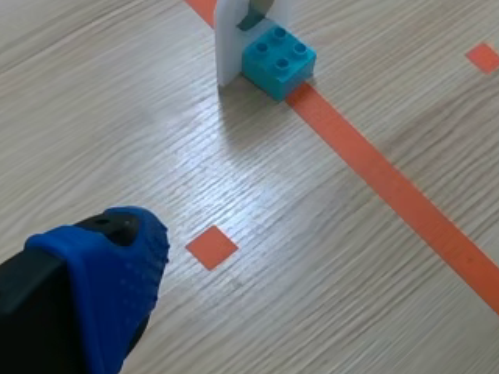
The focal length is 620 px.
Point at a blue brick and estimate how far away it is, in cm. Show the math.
Position in the image: (279, 63)
Opposite edges: (251, 42), (304, 81)
Span in pixels = √((304 - 251)² + (81 - 42)²) = 66 px
Actual span ≈ 3.8 cm
Depth = focal length × actual span / span in pixels = 620 × 3.8 / 66 = 35.7 cm
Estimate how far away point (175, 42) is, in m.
0.384
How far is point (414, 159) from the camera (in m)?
0.353
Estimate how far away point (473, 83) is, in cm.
38.1
